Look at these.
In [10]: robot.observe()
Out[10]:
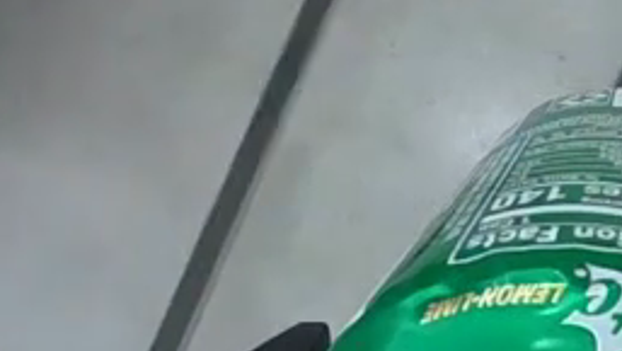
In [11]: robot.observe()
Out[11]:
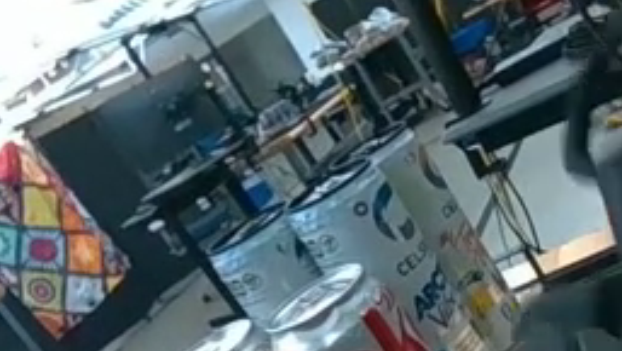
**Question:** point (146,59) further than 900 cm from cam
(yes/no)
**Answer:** no

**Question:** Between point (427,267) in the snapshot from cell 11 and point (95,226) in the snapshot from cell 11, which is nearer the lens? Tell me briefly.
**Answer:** Point (427,267) in the snapshot from cell 11, by the look of it.

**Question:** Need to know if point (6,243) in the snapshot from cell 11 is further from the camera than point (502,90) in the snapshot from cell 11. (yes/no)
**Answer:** yes

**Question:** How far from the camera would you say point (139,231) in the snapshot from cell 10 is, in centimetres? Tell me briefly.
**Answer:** 187 cm from the camera.

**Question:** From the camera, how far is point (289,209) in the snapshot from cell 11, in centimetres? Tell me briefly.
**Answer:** Point (289,209) in the snapshot from cell 11 sits about 44 cm away.

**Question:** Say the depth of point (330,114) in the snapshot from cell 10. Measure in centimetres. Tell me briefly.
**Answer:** Looks like 160 cm.

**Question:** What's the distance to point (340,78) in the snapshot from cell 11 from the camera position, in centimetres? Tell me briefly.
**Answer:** Its depth is about 546 cm.

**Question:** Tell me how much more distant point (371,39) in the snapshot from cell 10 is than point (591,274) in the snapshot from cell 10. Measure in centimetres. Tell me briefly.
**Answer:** My estimate is 150 cm.

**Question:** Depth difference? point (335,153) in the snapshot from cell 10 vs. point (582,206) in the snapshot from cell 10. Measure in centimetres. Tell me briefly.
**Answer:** 149 cm farther.

